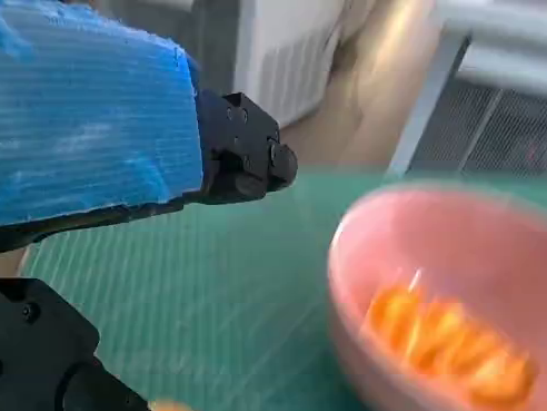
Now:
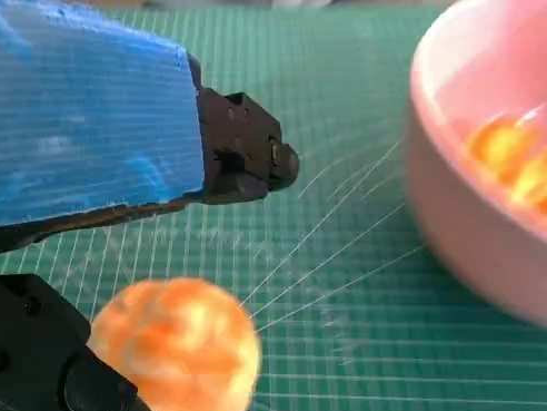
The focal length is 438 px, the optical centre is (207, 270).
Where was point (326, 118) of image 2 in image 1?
[275, 268]
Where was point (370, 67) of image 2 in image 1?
[310, 226]
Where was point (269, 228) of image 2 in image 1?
[228, 364]
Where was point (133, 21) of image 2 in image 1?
hidden
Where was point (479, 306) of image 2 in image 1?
out of view
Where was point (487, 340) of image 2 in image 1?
out of view
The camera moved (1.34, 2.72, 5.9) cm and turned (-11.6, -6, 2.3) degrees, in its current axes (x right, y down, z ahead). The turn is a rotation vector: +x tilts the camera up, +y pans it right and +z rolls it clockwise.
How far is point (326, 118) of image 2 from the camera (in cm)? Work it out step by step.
Match in image 1: (275, 268)
Lens distortion: small
With the camera's turn undone = (275, 268) rotated by (11.6, 6, -2.3) degrees = (323, 173)
Shift in y = 173 - 118 = 55 px
Pixels from centre = 173 - 270 = -97 px
Depth = (focal length * move down - pixels from centre * move ahead) / shift = (438 * 2.72 - (-97) * 5.9) / 55 = (1191.36 - (-572.3)) / 55 = 1763.66 / 55 = 32.1 cm
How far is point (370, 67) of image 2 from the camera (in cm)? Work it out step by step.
Match in image 1: (310, 226)
Lens distortion: small
With the camera's turn undone = (310, 226) rotated by (11.6, 6, -2.3) degrees = (362, 125)
Shift in y = 125 - 67 = 58 px
Pixels from centre = 125 - 270 = -145 px
Depth = (focal length * move down - pixels from centre * move ahead) / shift = (438 * 2.72 - (-145) * 5.9) / 58 = (1191.36 - (-855.5)) / 58 = 2046.86 / 58 = 35.3 cm
